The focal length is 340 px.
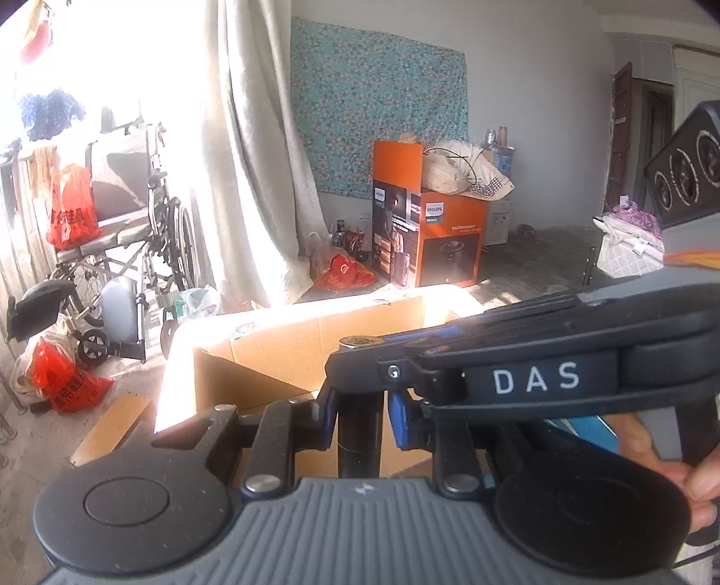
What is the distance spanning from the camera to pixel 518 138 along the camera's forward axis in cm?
223.3

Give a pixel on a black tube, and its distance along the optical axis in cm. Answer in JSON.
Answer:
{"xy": [360, 443], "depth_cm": 13.1}

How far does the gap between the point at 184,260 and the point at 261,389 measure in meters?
1.215

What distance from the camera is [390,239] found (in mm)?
1708

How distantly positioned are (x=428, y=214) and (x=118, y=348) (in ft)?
4.289

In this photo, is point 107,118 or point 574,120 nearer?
point 107,118

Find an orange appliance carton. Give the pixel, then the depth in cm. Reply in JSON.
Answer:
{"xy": [428, 225], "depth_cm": 147.5}

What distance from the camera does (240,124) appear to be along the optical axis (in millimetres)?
1030

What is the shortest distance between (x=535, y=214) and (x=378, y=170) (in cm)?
176.4

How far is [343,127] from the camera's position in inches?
71.68

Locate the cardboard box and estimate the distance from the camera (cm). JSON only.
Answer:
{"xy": [270, 360], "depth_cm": 40.2}

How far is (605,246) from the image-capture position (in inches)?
51.48

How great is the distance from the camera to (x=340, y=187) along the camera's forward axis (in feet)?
6.555

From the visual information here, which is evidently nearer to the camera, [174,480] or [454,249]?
[174,480]

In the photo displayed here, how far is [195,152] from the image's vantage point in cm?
105.4

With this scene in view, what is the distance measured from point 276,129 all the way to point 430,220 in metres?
0.779

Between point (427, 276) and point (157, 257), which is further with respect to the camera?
point (427, 276)

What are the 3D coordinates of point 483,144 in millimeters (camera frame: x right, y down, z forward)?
(877, -1174, 2133)

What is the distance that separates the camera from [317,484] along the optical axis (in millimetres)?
59

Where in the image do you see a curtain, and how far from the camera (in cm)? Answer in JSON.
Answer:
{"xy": [261, 158], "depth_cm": 114.3}

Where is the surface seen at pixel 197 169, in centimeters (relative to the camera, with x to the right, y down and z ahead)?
(-62.9, -51.7, 109.1)
